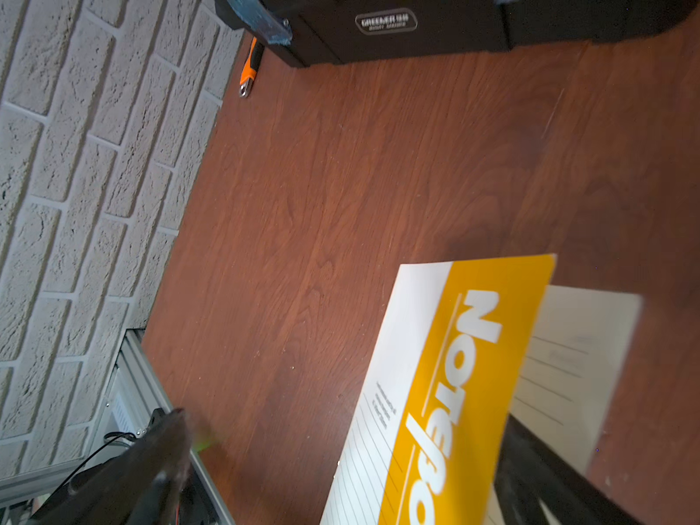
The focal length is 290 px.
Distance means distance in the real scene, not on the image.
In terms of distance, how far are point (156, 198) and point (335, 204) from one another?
41.9 centimetres

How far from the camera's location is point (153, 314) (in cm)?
53.4

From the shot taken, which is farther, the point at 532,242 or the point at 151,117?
the point at 151,117

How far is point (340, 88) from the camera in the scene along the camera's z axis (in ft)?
1.148

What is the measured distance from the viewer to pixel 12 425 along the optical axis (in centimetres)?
49.3

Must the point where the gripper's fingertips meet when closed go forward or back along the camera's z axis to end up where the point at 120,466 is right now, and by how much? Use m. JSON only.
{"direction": "back", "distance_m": 0.027}

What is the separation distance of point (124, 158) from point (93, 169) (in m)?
0.048

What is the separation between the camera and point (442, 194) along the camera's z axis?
10.10 inches

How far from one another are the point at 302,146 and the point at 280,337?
222mm

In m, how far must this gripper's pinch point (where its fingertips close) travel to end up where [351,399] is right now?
0.193

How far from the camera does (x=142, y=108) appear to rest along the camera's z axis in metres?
0.487

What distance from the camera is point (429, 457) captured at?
120mm

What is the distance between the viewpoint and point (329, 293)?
31.1cm

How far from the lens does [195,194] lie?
515 millimetres

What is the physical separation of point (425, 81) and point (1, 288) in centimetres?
65.2

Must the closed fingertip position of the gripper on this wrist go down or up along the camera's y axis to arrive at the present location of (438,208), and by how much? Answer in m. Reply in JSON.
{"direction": "up", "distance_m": 0.093}

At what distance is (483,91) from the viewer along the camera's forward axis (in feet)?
0.822

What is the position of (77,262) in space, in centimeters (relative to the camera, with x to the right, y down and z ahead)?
(-46.8, 0.0, 48.7)

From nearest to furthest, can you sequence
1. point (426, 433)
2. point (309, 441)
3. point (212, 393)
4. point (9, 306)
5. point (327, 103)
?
1. point (426, 433)
2. point (309, 441)
3. point (327, 103)
4. point (212, 393)
5. point (9, 306)

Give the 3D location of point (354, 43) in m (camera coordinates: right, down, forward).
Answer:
(0.004, -0.209, 0.298)

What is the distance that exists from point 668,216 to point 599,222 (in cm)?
3.0

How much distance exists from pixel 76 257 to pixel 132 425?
283mm

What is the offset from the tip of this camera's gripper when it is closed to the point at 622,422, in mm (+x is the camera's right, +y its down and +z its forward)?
(159, 37, 80)

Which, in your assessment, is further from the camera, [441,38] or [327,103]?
[327,103]

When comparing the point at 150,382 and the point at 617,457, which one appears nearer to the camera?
the point at 617,457

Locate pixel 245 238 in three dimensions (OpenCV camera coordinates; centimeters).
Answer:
(-14.8, -3.1, 41.0)

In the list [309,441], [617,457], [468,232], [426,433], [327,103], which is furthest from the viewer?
[327,103]
